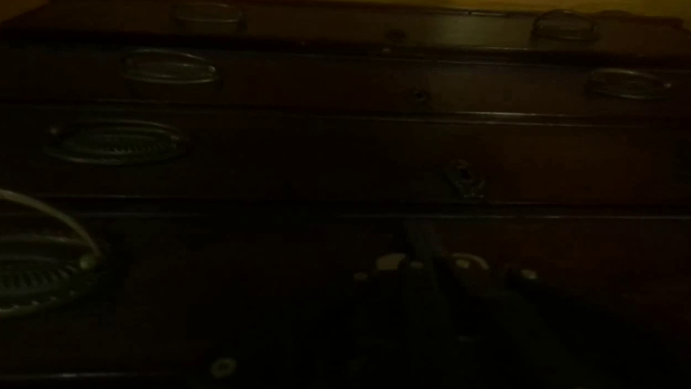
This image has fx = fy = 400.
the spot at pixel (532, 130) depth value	14.2 inches
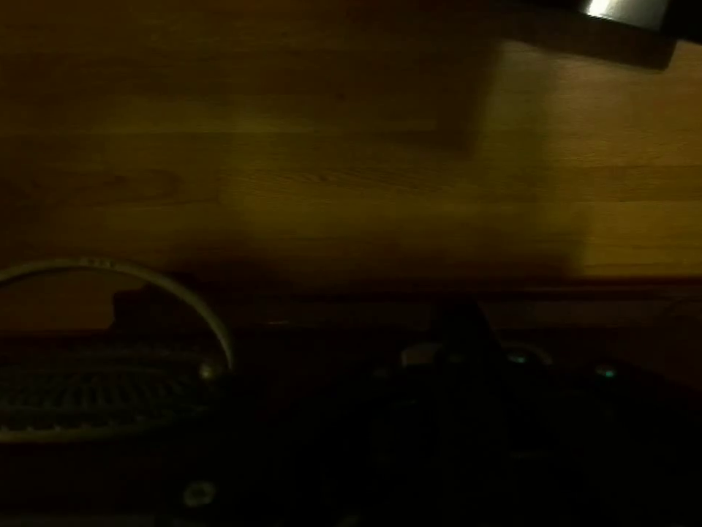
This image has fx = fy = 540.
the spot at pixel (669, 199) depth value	34.3 inches
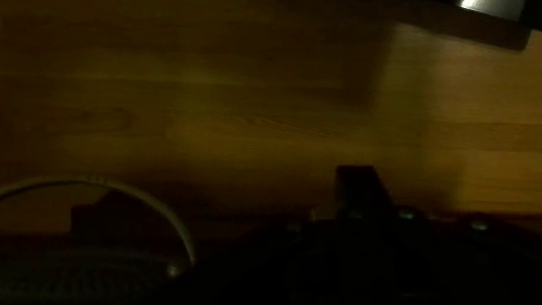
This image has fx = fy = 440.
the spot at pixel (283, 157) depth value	35.3 inches
